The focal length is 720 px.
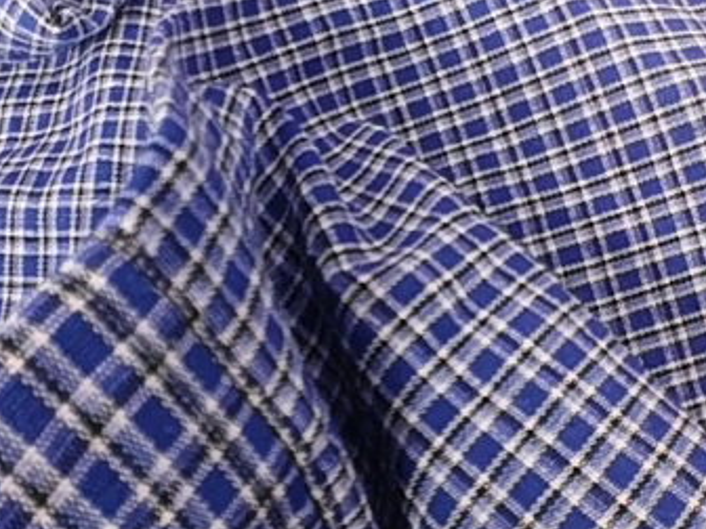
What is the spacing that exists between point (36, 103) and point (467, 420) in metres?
0.117

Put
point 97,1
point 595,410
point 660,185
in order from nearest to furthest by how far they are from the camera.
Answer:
point 595,410 < point 660,185 < point 97,1

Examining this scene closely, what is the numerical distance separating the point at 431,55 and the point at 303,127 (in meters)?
0.027

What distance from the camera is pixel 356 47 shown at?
130mm

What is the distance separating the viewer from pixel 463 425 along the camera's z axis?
9.7cm

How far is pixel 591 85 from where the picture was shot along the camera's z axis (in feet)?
0.399

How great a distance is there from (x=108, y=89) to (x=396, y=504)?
0.335 feet

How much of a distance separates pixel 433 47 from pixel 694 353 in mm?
71

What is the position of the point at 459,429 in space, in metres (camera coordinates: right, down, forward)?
(0.015, 0.023, 0.097)

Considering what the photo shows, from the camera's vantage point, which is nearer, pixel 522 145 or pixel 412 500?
pixel 412 500

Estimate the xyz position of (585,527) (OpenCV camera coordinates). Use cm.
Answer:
(3.1, 3.5, 8.8)

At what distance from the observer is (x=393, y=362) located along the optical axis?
0.333ft

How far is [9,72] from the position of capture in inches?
5.98

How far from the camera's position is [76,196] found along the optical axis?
13.5cm

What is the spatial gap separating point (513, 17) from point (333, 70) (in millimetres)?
35

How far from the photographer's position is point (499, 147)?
0.125 metres

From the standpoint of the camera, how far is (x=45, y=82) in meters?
0.150

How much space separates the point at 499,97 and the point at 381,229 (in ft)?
0.118

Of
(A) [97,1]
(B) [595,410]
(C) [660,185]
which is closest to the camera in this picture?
(B) [595,410]

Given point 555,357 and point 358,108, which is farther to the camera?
point 358,108

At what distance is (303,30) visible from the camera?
130 millimetres

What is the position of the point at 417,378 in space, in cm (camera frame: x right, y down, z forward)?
(0.9, 1.6, 10.0)
